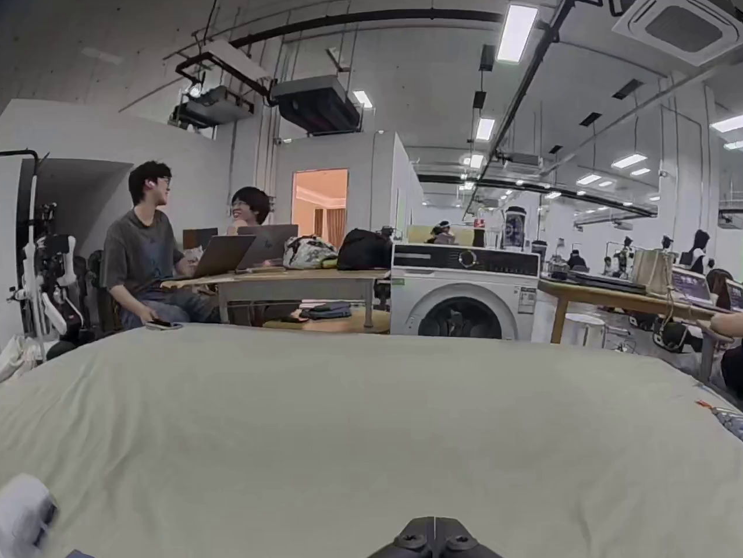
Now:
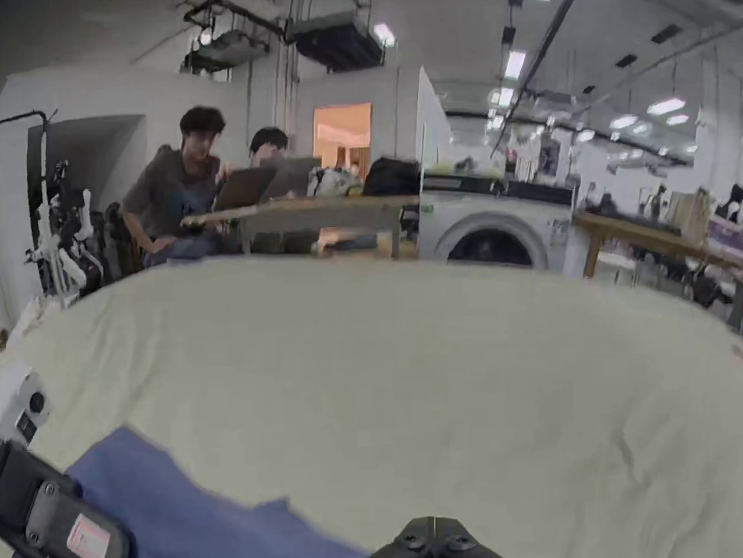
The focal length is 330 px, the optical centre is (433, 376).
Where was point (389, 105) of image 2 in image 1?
[365, 170]
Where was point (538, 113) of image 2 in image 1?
[507, 175]
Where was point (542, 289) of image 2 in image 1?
[513, 359]
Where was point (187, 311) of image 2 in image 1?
[167, 385]
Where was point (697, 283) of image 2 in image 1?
[666, 331]
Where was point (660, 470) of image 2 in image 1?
[621, 542]
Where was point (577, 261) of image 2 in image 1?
[545, 323]
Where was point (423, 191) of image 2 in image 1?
[394, 265]
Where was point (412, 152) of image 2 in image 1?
[386, 217]
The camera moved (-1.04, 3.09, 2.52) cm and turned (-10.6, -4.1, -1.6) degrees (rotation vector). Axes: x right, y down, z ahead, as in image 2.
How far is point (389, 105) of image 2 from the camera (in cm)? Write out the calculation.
Same point in image 1: (365, 170)
Lens distortion: too large to triangulate
Estimated depth ~ 452.6 cm
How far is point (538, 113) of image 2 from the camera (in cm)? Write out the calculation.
Same point in image 1: (507, 175)
Lens distortion: too large to triangulate
Estimated depth ~ 588.3 cm
